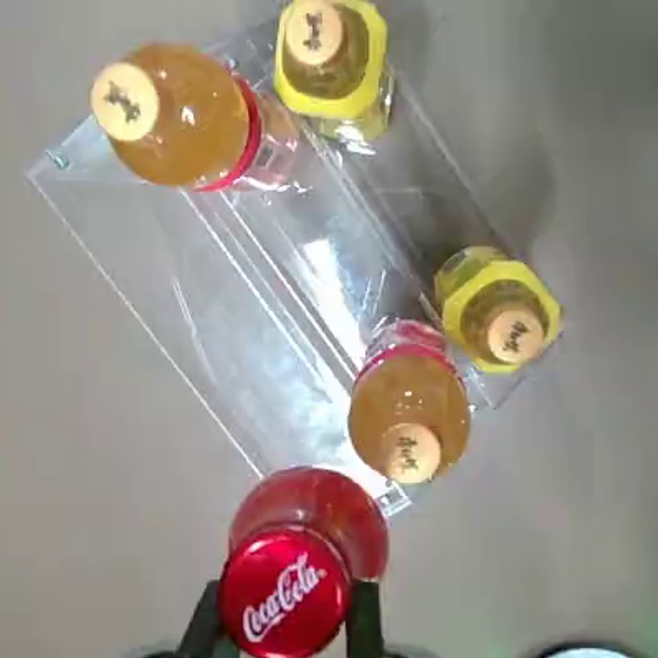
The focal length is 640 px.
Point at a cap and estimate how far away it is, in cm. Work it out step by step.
Position in the image: (286, 582)
Edges: (253, 656), (314, 534)
Apparent size = sqrt((314 - 253)^2 + (656 - 534)^2) = 136 px
True size: about 2.8 cm
Distance from the camera = focal length * true size / apparent size = 640 * 2.8 / 136 = 13.2 cm
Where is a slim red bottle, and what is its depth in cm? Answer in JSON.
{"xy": [309, 533], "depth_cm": 13.5}
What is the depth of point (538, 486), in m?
0.594
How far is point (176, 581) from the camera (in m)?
0.684
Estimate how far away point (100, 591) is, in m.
0.702
